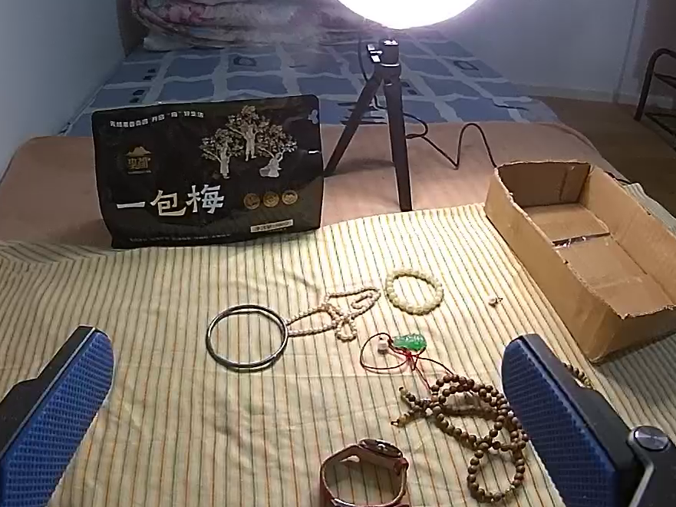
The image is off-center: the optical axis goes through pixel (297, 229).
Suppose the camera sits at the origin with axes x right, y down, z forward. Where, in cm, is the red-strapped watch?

(4.4, 19.1, 28.3)

